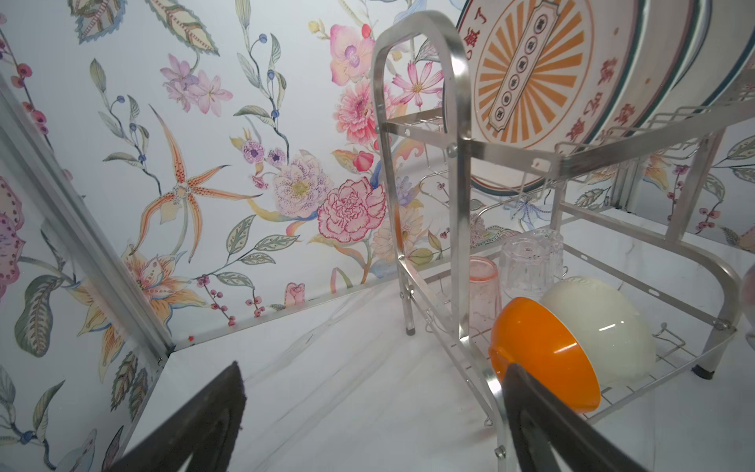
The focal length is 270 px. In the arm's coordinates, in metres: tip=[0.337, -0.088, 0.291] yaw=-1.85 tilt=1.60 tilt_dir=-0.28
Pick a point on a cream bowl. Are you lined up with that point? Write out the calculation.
Cream bowl: pixel (603, 327)
Spot straight below the gripper: below the image
Error right in the image: about 0.213 m
Error up in the image: about 0.134 m
Image right, in the arm's axes = (cos(yaw), sin(yaw)) = (cos(-1.85), sin(-1.85)) = (-0.276, -0.961)
Image up, in the arm's axes = (-sin(yaw), cos(yaw)) = (0.961, -0.276)
Move = error right * image right + error up * image up = 0.213 * (-0.276, -0.961) + 0.134 * (0.961, -0.276) = (0.070, -0.242) m
New position = tip + move = (0.337, -0.088) + (0.070, -0.242) = (0.407, -0.330) m
Length of the move = sqrt(0.070^2 + (-0.242)^2) = 0.252 m
Lined up (within 0.02 m)? 0.252 >= 0.02, so no
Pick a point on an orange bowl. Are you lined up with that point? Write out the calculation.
Orange bowl: pixel (542, 352)
Spot straight below the gripper: below the image
Error right in the image: about 0.146 m
Error up in the image: about 0.119 m
Image right, in the arm's axes = (cos(yaw), sin(yaw)) = (cos(-1.85), sin(-1.85)) = (-0.276, -0.961)
Image up, in the arm's axes = (-sin(yaw), cos(yaw)) = (0.961, -0.276)
Move = error right * image right + error up * image up = 0.146 * (-0.276, -0.961) + 0.119 * (0.961, -0.276) = (0.074, -0.173) m
New position = tip + move = (0.337, -0.088) + (0.074, -0.173) = (0.411, -0.261) m
Length of the move = sqrt(0.074^2 + (-0.173)^2) = 0.188 m
Lined up (within 0.02 m)? 0.188 >= 0.02, so no
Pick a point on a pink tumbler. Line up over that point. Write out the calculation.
Pink tumbler: pixel (485, 295)
Spot straight below the gripper: below the image
Error right in the image: about 0.137 m
Error up in the image: about 0.234 m
Image right, in the arm's axes = (cos(yaw), sin(yaw)) = (cos(-1.85), sin(-1.85)) = (-0.276, -0.961)
Image up, in the arm's axes = (-sin(yaw), cos(yaw)) = (0.961, -0.276)
Move = error right * image right + error up * image up = 0.137 * (-0.276, -0.961) + 0.234 * (0.961, -0.276) = (0.187, -0.196) m
New position = tip + move = (0.337, -0.088) + (0.187, -0.196) = (0.524, -0.284) m
Length of the move = sqrt(0.187^2 + (-0.196)^2) = 0.271 m
Already lined up (within 0.02 m)? 0.271 >= 0.02, so no
